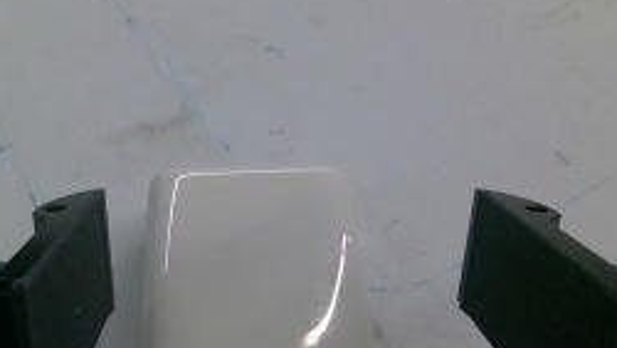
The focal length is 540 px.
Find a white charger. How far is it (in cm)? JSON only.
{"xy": [255, 307], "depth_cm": 11.4}
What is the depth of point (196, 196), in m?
0.129
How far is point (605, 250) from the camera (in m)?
0.146
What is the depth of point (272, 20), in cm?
18.8
